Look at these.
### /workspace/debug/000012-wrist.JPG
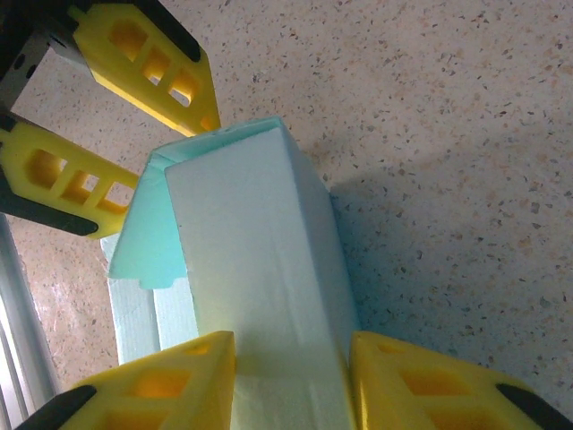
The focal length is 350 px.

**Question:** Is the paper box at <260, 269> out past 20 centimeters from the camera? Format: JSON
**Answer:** {"value": false}

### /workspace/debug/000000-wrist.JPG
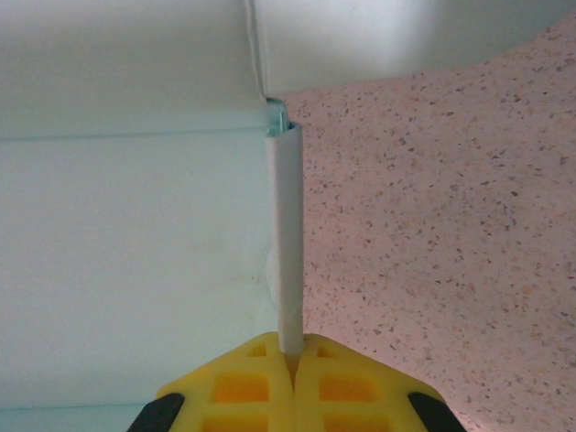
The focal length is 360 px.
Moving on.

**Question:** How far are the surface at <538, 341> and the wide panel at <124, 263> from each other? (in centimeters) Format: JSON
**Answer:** {"value_cm": 18.0}

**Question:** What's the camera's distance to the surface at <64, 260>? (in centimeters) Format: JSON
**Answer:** {"value_cm": 12.2}

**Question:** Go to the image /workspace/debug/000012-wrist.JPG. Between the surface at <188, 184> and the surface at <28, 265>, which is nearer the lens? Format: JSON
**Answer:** {"value": "surface at <188, 184>"}

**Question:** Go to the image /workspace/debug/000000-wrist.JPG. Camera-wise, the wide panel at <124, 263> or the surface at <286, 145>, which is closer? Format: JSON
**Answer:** {"value": "surface at <286, 145>"}

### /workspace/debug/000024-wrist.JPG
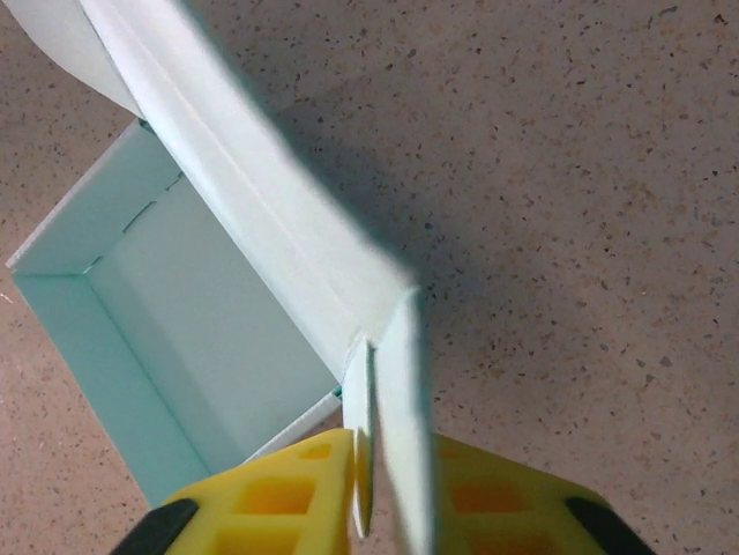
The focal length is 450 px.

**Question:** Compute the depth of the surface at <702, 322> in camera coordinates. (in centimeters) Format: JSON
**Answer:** {"value_cm": 17.4}

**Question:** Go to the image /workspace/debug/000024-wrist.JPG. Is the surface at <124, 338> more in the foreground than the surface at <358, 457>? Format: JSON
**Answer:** {"value": false}

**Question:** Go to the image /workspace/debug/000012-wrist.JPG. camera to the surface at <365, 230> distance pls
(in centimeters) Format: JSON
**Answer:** {"value_cm": 18.2}

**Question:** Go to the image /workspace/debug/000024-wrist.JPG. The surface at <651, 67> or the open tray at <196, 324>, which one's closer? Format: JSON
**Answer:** {"value": "surface at <651, 67>"}

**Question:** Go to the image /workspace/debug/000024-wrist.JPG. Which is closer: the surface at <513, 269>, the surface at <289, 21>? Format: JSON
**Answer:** {"value": "surface at <513, 269>"}

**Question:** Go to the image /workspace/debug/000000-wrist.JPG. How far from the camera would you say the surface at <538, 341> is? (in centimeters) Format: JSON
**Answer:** {"value_cm": 16.1}

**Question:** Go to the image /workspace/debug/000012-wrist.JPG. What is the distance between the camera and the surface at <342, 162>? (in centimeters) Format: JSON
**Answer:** {"value_cm": 19.1}

